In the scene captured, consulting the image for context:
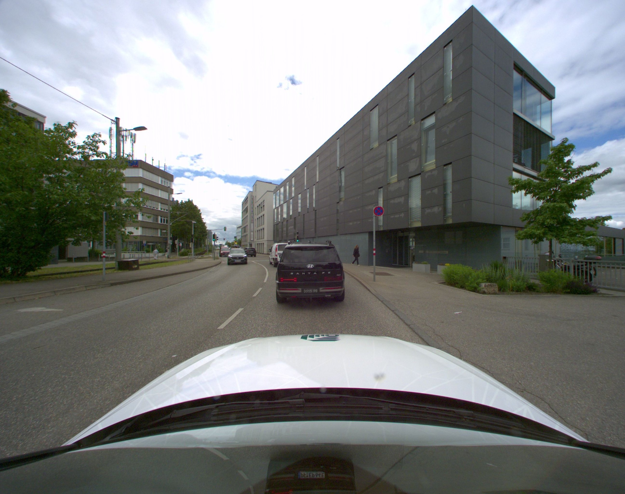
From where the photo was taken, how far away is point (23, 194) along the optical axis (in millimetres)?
9050

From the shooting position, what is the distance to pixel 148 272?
13810mm

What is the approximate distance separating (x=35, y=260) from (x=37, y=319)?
689 centimetres

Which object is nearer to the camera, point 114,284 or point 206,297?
point 206,297

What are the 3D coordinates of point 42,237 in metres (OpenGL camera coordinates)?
(-11.35, 0.34, -9.67)

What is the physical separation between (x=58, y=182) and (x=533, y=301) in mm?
17322

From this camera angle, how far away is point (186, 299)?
7.26m

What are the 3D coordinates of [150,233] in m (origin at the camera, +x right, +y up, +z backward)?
(-40.18, 2.88, -56.31)

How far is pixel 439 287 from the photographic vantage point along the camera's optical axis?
8.30m

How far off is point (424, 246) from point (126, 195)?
18.4m

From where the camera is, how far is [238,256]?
873 inches

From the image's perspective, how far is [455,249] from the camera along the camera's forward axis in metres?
15.4

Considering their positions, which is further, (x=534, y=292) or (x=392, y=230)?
(x=392, y=230)

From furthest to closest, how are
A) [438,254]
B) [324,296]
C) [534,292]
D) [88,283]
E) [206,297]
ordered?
[438,254] > [88,283] > [534,292] > [206,297] > [324,296]

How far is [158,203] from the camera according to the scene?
5936 centimetres

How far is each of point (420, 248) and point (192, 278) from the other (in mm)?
15565

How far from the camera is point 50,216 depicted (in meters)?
10.0

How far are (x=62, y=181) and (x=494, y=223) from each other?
20540 millimetres

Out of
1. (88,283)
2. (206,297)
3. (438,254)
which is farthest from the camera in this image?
(438,254)

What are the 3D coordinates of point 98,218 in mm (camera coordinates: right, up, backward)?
(-9155, 1122, -9795)

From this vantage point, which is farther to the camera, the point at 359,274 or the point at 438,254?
the point at 438,254

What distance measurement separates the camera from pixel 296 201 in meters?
35.2

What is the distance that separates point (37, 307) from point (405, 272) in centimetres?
1440
